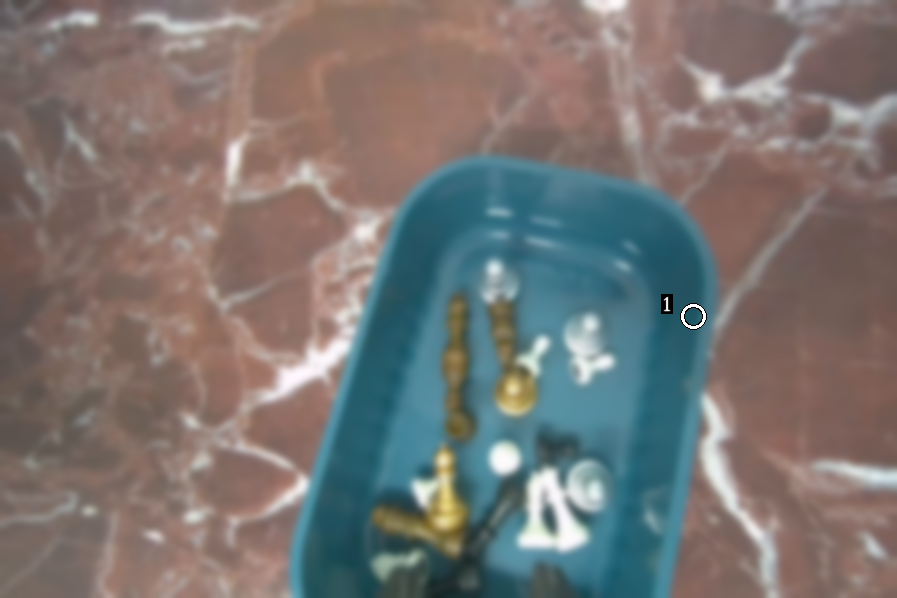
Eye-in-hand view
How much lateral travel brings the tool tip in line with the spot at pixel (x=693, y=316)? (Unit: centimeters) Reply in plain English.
Something like 10.7 cm to the right.
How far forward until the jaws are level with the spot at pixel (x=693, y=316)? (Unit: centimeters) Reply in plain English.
14.5 cm from the fingertips.
